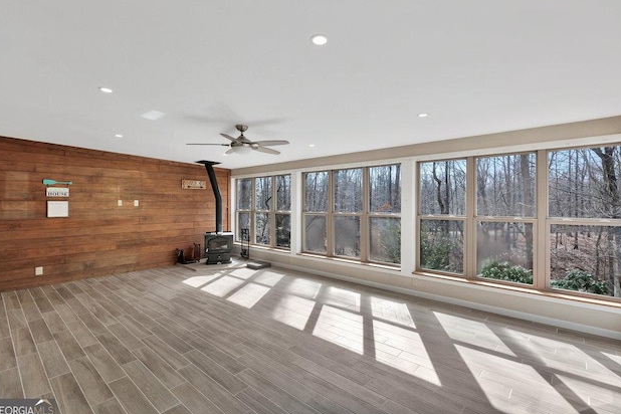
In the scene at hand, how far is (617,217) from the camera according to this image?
336 cm

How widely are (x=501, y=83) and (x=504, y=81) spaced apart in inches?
1.5

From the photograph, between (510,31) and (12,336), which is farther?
(12,336)

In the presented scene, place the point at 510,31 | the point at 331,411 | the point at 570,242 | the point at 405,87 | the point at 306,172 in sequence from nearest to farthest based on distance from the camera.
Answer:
the point at 510,31
the point at 331,411
the point at 405,87
the point at 570,242
the point at 306,172

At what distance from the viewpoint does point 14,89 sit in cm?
268

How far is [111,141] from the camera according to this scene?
4.82 meters

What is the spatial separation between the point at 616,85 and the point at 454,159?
218 cm

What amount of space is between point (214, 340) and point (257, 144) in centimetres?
239

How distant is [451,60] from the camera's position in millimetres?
2044

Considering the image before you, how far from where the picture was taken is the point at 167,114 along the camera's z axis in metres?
3.30

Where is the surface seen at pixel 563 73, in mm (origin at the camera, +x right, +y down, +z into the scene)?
(1966, -1035, 2209)

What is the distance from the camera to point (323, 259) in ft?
19.7

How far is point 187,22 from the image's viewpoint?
1.66m

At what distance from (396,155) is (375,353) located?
3268 mm

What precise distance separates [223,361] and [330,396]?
1.10 metres

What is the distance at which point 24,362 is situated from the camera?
266 cm

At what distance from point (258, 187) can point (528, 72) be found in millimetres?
6473

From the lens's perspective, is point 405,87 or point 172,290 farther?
point 172,290

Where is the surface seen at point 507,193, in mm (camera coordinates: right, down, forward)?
(2841, -195, 4099)

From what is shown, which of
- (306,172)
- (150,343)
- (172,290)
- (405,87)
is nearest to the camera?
(405,87)

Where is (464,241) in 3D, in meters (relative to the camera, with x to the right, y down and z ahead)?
(2.39, 0.54, 4.43)

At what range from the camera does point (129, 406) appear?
212cm

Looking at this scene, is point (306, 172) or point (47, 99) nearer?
point (47, 99)
